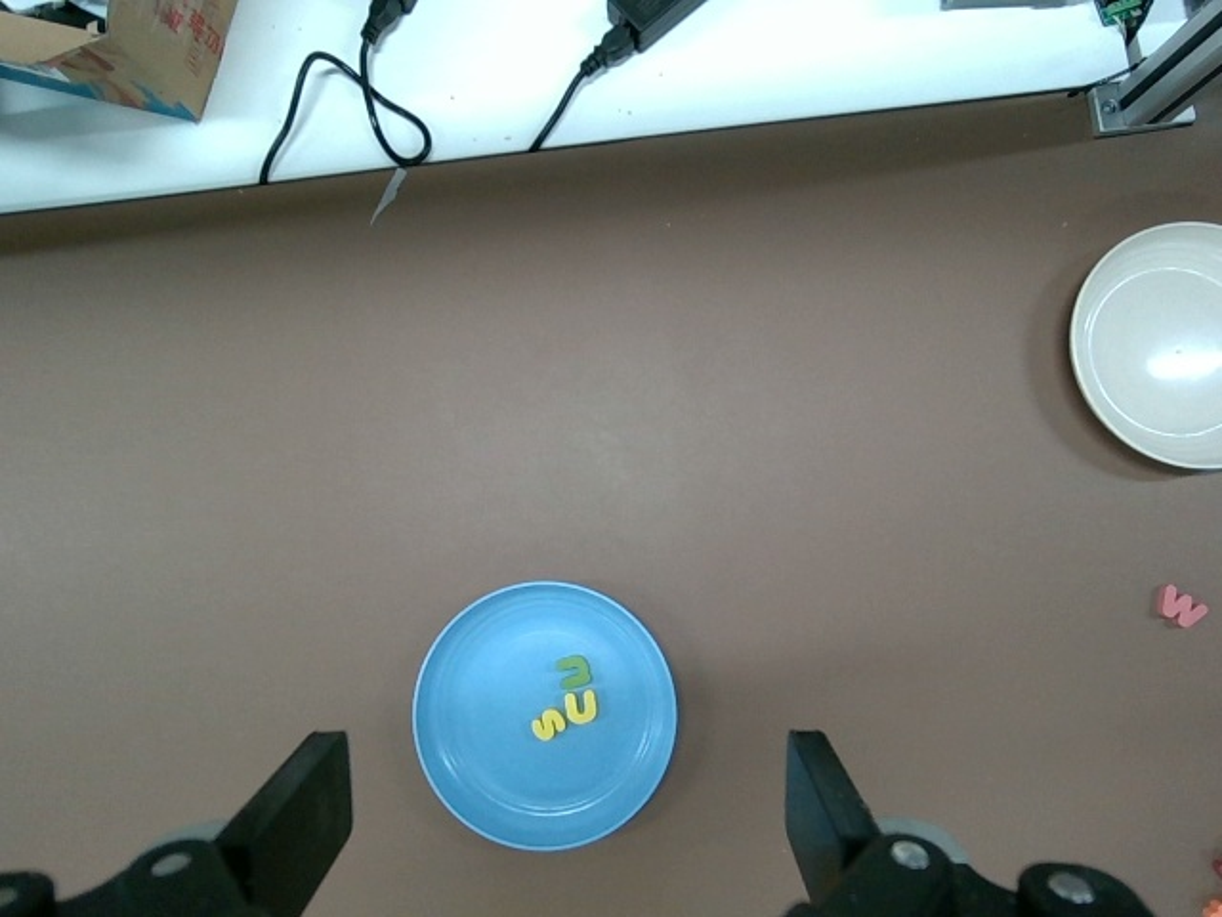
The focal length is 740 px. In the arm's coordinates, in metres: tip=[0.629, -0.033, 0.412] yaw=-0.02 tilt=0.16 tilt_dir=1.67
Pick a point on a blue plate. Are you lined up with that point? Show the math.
Blue plate: at (545, 711)
Spot straight below the gripper: (616, 581)
Gap right in the picture ≈ -0.057 m
Gap up in the picture ≈ -0.098 m
Picture right, in the arm's axes = (cos(yaw), sin(yaw)) = (cos(-0.02), sin(-0.02)) = (1.000, -0.020)
Picture up, in the arm's axes = (-sin(yaw), cos(yaw)) = (0.020, 1.000)
Move = gap right · picture right + gap up · picture up = -0.057 · (1.000, -0.020) + (-0.098) · (0.020, 1.000) = (-0.059, -0.097) m
New position = tip + move = (0.629, -0.033) + (-0.059, -0.097) = (0.570, -0.130) m
Length of the move = √((-0.059)² + (-0.097)²) = 0.114 m
Lined up (within 0.02 m)? 0.114 ≥ 0.02, so no
